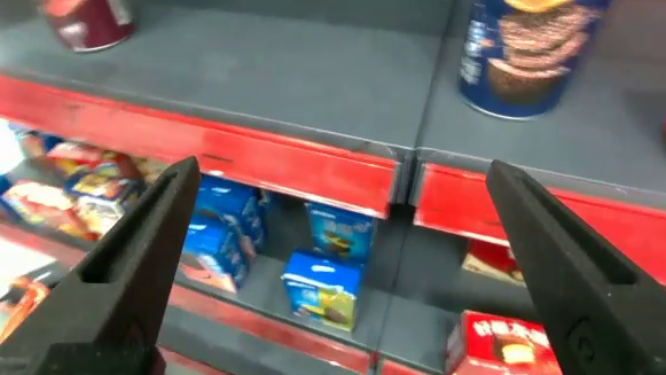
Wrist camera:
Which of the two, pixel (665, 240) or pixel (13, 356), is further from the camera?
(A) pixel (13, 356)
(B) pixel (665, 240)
B
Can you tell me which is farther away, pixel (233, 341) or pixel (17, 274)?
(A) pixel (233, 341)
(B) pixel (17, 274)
B
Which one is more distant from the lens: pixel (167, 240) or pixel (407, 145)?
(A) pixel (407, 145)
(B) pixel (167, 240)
A
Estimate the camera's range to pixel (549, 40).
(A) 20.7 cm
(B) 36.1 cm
A
